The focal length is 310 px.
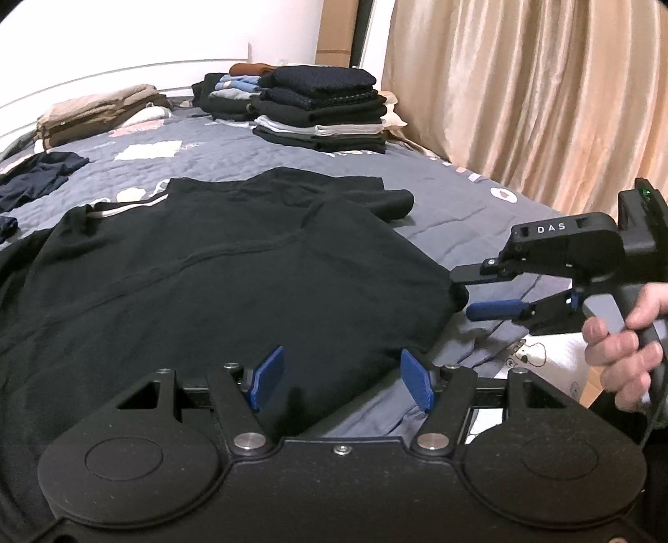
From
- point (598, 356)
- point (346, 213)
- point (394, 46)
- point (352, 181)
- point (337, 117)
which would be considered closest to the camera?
point (598, 356)

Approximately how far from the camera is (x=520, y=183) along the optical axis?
3.923ft

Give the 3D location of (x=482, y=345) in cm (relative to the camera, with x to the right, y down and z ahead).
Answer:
(13.6, 6.8, 27.9)

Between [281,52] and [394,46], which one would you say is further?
[281,52]

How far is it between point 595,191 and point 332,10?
189.9 cm

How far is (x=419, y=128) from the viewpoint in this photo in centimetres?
154.5

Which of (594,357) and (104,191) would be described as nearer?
(594,357)

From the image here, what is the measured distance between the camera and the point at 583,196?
100.4cm

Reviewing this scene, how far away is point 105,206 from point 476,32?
1.61 meters

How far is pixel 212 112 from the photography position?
109.1cm

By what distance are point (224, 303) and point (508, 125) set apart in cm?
143.1

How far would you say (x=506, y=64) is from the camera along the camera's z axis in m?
1.03

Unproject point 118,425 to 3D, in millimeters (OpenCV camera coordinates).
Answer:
(-55, 37, 55)

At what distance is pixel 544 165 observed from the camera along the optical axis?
1.09 meters

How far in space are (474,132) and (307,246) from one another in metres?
1.35

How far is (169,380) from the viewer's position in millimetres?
86

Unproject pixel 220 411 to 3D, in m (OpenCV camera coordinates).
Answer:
(-0.033, 0.036, 0.073)

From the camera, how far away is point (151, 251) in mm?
307

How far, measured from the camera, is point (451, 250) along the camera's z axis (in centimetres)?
39.5

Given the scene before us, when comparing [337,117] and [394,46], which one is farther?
[394,46]

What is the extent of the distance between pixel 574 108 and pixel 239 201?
133.5 cm

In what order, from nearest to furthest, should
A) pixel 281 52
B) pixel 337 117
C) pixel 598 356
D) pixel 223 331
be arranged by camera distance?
pixel 598 356
pixel 223 331
pixel 337 117
pixel 281 52

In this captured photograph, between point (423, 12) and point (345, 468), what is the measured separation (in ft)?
6.24
